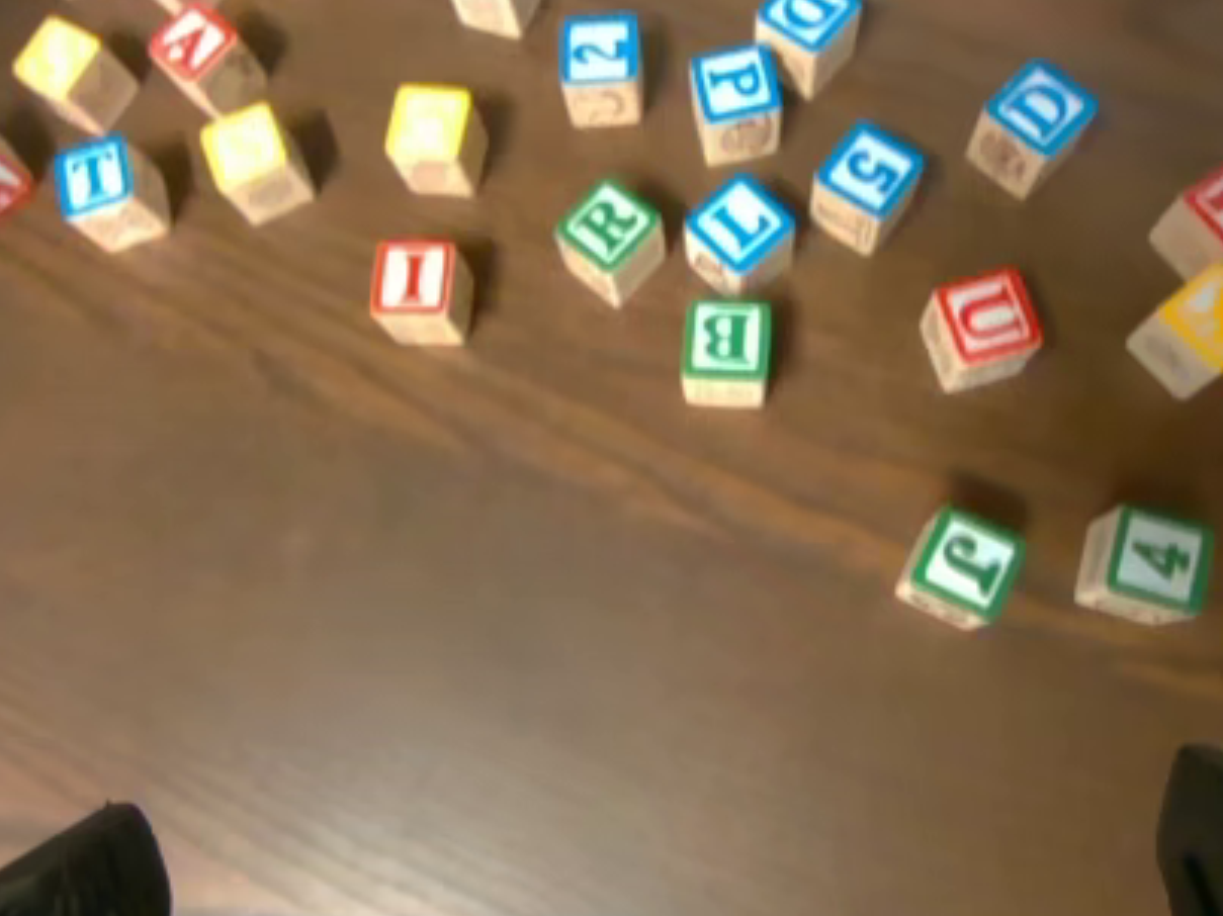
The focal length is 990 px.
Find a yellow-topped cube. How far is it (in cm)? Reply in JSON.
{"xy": [438, 141], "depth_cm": 38.1}
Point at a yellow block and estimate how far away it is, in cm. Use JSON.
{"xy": [1221, 313], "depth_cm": 33.3}
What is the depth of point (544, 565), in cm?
37.2
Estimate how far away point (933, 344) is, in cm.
36.5
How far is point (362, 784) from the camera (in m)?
0.362
